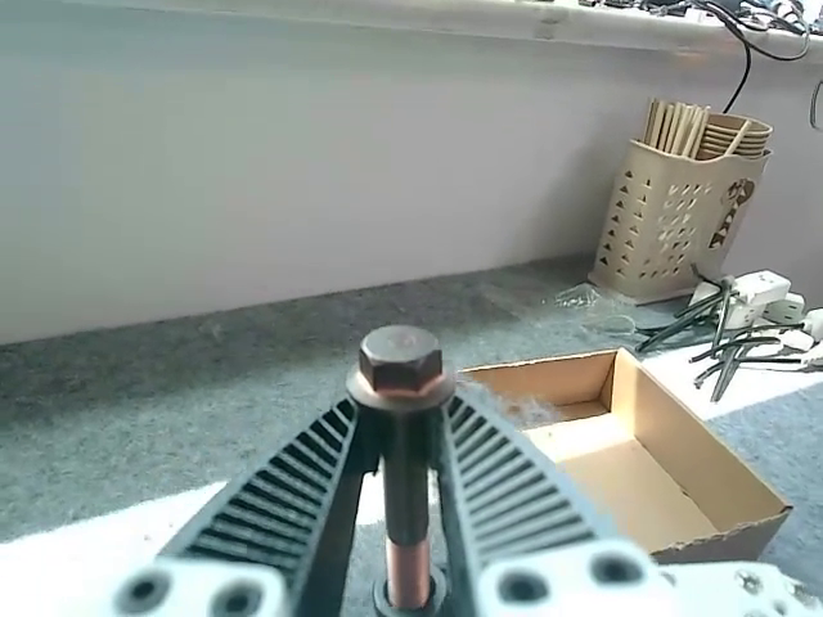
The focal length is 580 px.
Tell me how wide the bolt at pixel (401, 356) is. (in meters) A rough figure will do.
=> Probably around 0.02 m.
